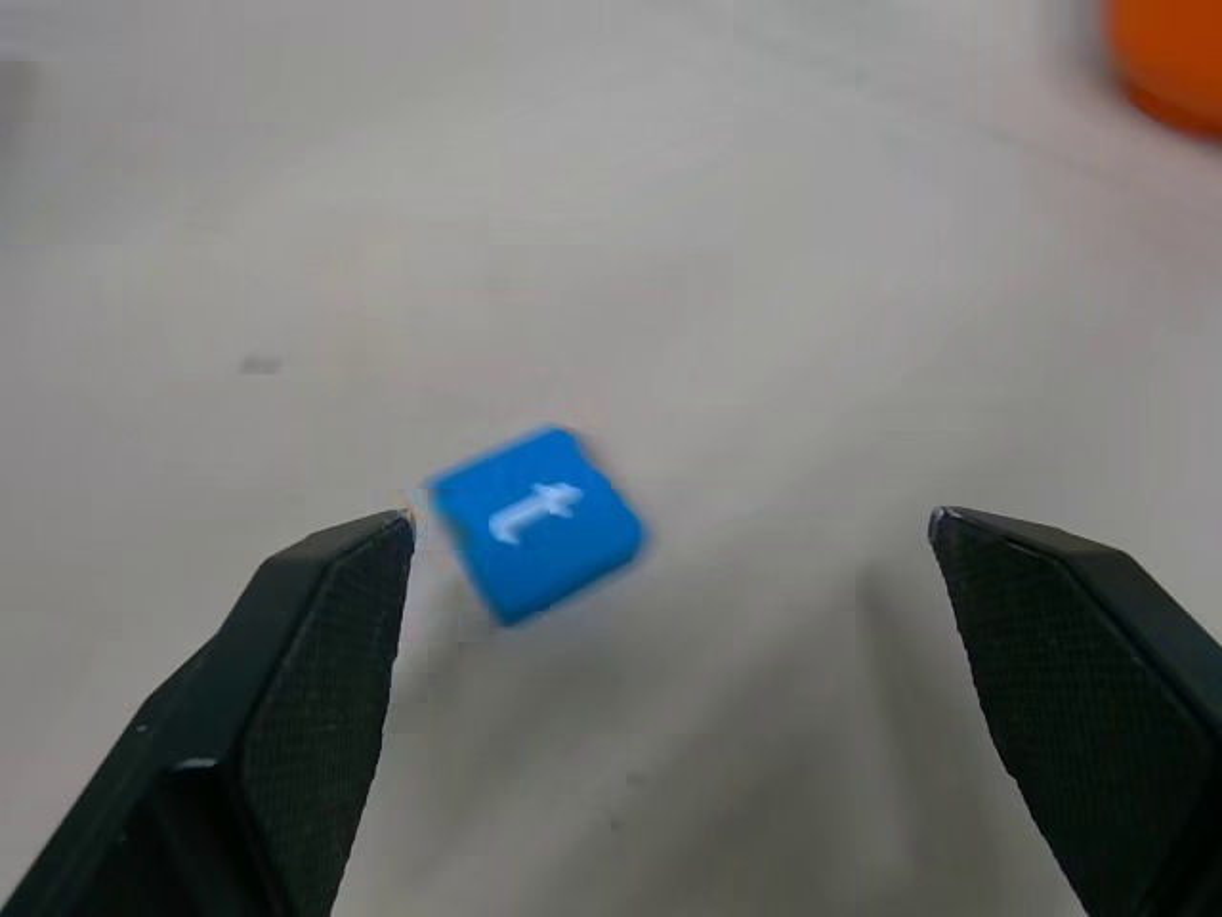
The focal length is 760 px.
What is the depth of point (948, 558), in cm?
9.9
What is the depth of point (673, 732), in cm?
12.4
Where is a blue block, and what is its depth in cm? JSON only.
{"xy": [541, 526], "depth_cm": 13.8}
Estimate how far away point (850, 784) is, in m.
0.11
